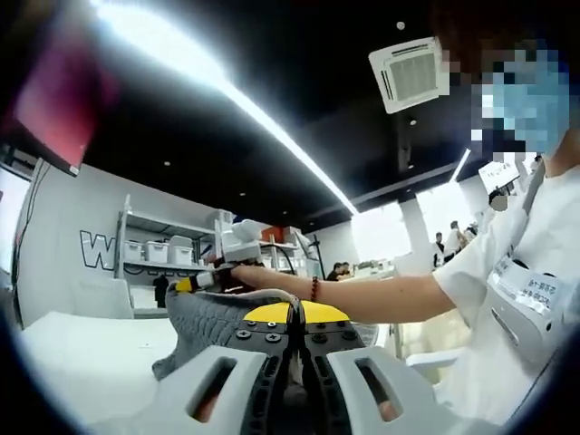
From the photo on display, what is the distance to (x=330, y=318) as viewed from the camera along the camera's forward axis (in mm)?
83

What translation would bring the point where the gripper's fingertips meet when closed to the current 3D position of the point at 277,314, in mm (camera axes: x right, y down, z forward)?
(-6, 0, -35)

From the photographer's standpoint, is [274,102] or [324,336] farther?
[274,102]

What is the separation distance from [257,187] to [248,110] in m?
1.901

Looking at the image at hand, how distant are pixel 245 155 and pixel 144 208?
1.815 meters

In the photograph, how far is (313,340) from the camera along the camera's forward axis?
68mm

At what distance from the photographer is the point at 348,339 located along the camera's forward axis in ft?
0.215

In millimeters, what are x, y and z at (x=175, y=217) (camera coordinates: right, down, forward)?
(-2008, 4, 2820)

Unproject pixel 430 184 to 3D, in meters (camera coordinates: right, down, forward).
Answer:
(4.148, -0.977, 4.652)

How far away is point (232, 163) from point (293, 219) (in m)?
2.813

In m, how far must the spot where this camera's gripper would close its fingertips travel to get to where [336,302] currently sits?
0.149

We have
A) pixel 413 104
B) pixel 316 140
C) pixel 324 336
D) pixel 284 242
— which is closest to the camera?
pixel 324 336

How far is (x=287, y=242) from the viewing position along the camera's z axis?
5.038 m

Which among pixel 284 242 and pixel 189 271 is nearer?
pixel 189 271

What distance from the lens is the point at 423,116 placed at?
6.979ft

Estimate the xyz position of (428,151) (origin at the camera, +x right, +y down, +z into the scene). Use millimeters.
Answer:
(2771, -1337, 3068)

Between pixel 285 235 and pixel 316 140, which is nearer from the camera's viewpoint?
pixel 316 140

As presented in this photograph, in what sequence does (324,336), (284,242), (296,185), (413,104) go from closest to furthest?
(324,336) < (413,104) < (296,185) < (284,242)

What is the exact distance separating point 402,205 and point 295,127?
449.6cm

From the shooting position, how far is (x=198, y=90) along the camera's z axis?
144.9 centimetres

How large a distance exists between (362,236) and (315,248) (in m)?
3.395

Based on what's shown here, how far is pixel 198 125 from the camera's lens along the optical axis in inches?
74.61

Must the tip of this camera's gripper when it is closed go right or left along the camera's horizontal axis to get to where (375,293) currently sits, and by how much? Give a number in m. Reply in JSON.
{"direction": "right", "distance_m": 0.117}

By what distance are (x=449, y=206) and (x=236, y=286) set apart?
6.460 metres

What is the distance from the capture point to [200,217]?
3.316m

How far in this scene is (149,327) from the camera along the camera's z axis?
0.567 m

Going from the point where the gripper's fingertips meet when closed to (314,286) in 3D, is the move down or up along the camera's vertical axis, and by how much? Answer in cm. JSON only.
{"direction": "down", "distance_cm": 4.9}
